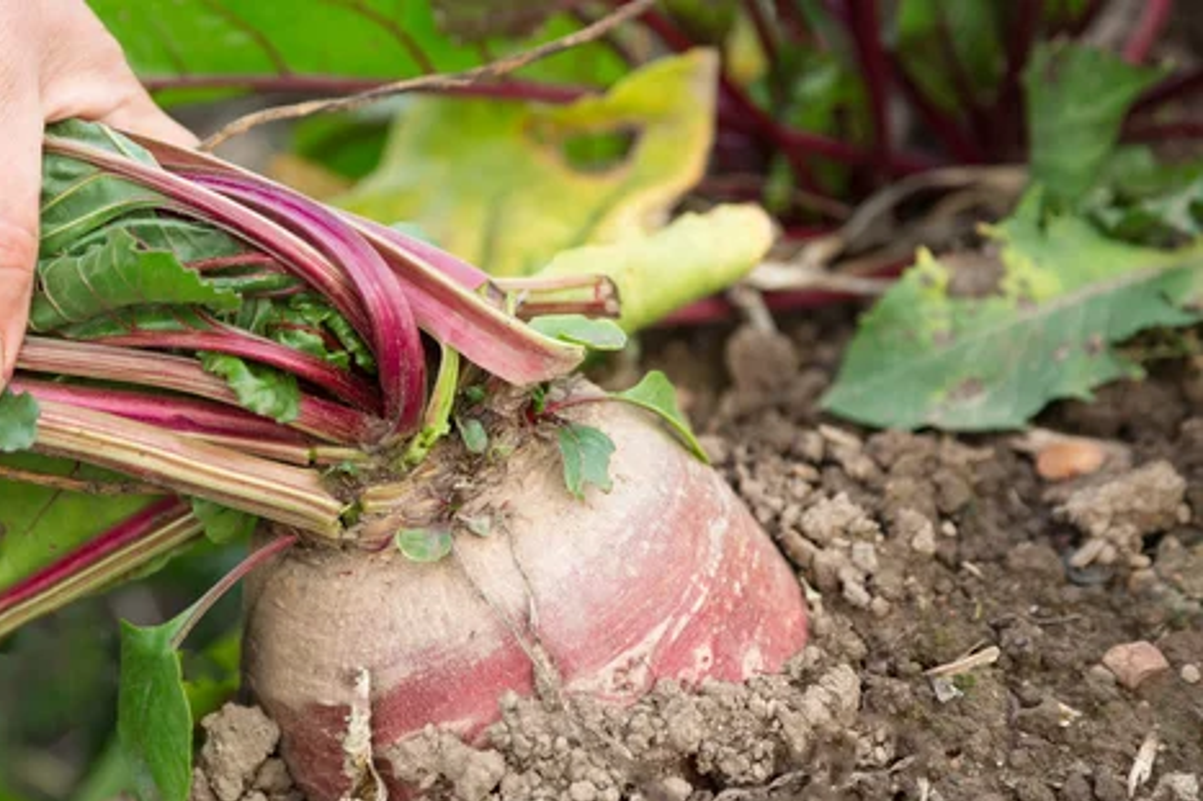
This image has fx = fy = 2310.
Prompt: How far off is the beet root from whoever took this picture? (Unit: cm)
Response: approx. 42.9 centimeters

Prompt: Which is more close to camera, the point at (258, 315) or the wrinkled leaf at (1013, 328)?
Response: the point at (258, 315)

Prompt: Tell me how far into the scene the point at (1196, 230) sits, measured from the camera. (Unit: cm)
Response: approx. 51.6 centimeters

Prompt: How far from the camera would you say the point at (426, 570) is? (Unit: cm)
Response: approx. 43.2 centimeters

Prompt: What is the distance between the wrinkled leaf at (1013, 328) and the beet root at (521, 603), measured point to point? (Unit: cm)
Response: approx. 15.5 centimeters

